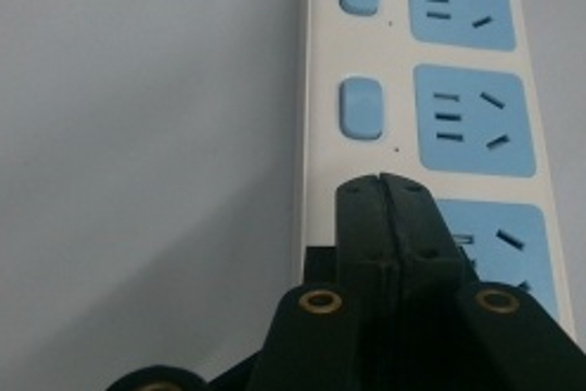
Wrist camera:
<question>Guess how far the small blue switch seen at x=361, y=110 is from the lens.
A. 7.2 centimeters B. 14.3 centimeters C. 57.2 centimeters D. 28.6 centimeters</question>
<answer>B</answer>
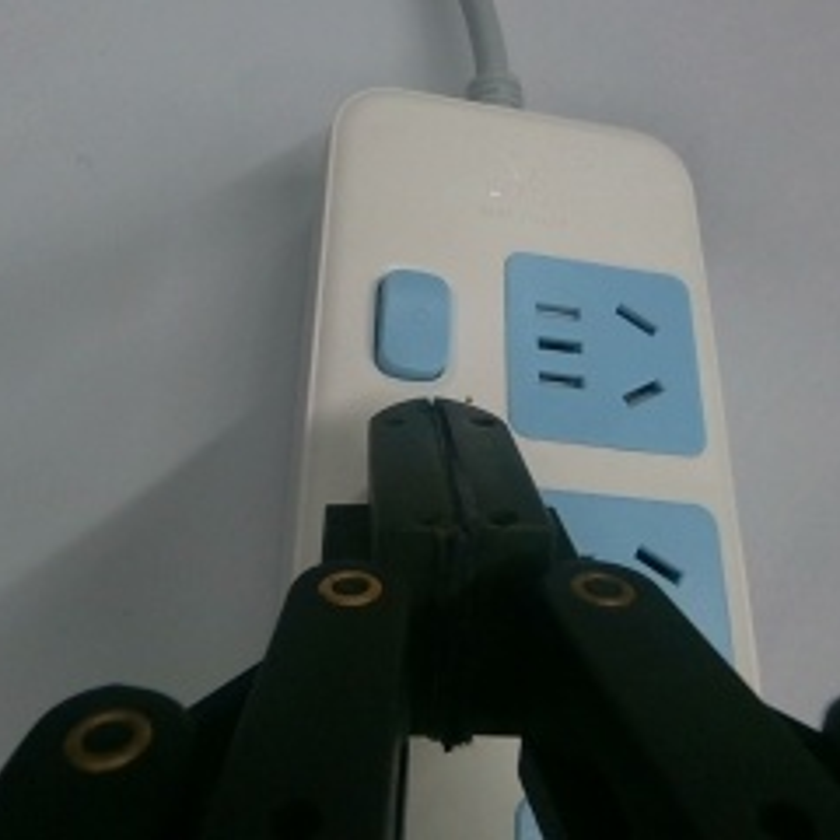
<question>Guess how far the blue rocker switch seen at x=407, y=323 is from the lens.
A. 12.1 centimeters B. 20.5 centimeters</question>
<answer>A</answer>
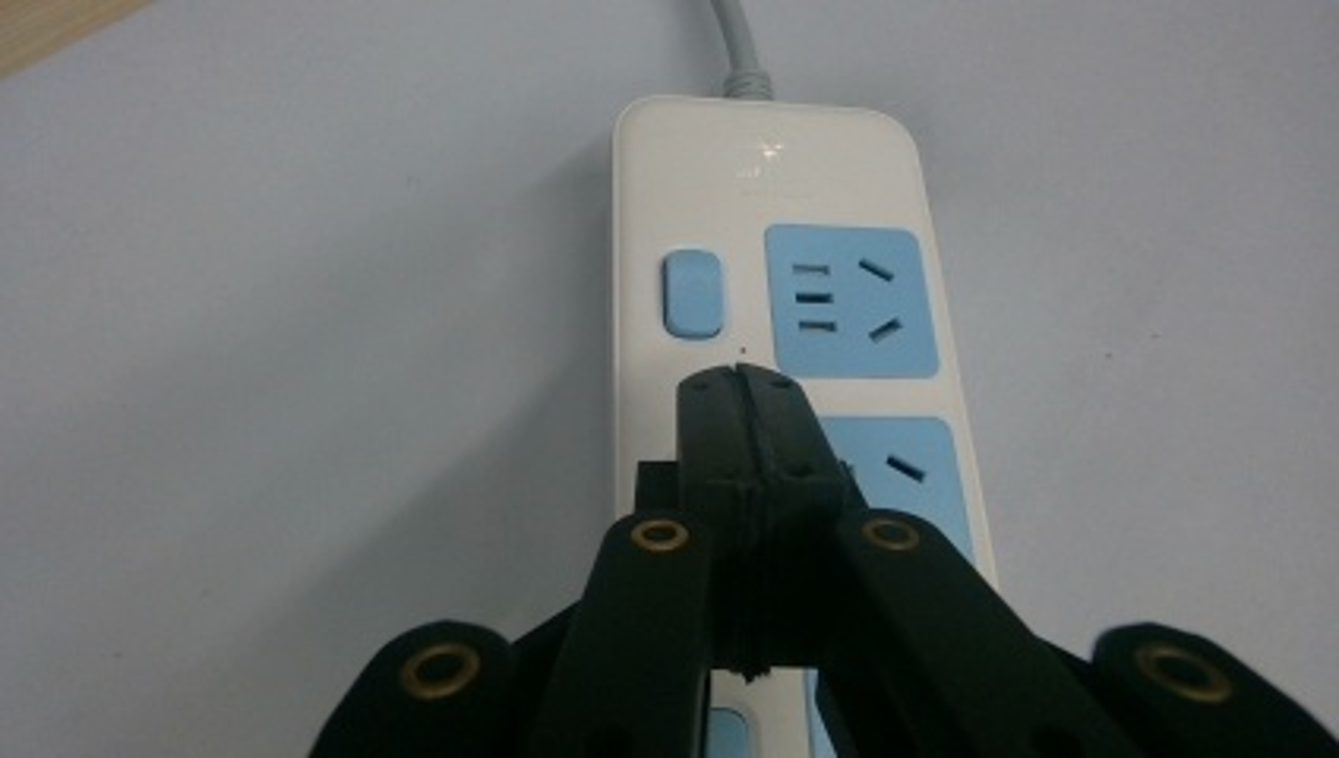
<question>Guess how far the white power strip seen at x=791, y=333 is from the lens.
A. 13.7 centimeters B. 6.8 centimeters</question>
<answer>A</answer>
